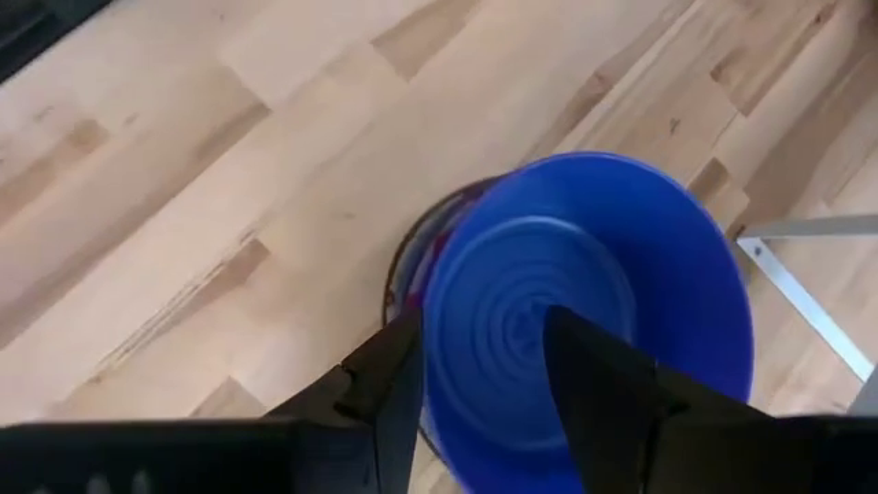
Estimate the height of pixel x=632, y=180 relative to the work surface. About 12.8 cm.
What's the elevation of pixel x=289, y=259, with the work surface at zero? About 0.0 cm.
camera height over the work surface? About 26.2 cm.
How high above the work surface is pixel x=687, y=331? About 11.6 cm.
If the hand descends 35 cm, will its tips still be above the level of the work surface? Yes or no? No.
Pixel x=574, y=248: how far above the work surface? About 9.6 cm.
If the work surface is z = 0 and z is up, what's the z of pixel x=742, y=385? About 13.6 cm.
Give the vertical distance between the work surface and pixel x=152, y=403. About 0.0 cm.
